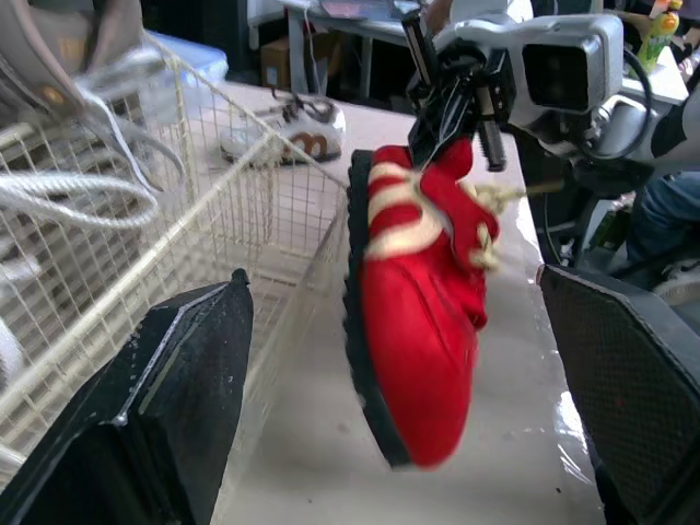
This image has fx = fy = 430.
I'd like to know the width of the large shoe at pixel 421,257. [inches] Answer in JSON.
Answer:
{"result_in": 2.3}
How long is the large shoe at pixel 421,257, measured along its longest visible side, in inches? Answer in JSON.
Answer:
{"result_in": 5.1}
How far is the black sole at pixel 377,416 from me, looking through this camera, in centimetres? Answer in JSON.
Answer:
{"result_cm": 15.3}
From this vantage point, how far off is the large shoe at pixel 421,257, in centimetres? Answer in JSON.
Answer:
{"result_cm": 18.0}
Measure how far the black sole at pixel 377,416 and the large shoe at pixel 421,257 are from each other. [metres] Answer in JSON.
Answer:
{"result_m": 0.066}
